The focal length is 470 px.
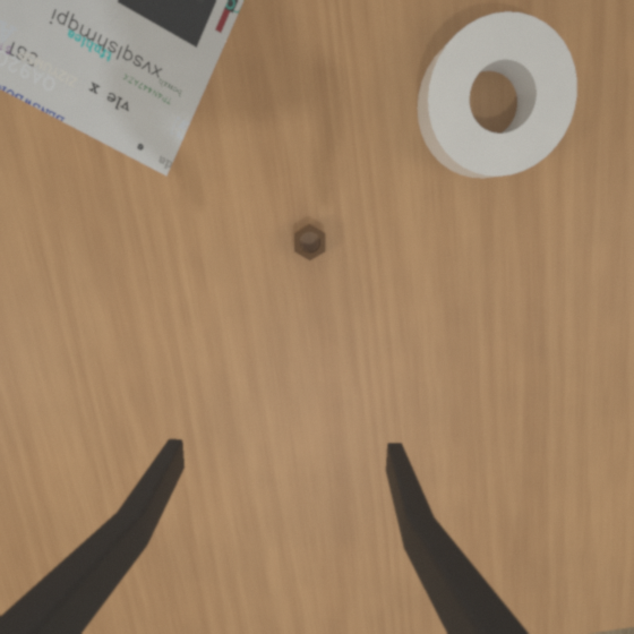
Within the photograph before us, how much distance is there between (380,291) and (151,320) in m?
0.126

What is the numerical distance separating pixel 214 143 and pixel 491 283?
6.50 inches

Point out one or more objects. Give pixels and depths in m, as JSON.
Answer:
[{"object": "nut", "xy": [317, 250], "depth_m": 0.242}]

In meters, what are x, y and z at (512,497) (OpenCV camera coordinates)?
(0.122, 0.113, 0.293)

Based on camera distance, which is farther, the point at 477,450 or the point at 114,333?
the point at 477,450

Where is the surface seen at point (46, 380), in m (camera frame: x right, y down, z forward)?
(-0.149, 0.035, 0.260)

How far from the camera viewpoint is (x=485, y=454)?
0.285 m

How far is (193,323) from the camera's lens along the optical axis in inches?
10.10

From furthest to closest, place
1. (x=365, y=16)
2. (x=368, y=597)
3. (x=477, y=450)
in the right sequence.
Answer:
(x=368, y=597)
(x=477, y=450)
(x=365, y=16)

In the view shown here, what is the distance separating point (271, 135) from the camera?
0.774 ft

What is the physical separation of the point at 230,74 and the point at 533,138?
150 millimetres

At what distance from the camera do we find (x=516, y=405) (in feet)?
0.914

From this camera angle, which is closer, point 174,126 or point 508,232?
point 174,126

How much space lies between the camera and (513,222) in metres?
0.253

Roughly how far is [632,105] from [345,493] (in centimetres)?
26.4

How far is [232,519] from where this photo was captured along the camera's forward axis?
28.7cm

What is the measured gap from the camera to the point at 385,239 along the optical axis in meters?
0.251

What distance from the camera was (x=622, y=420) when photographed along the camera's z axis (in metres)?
0.285
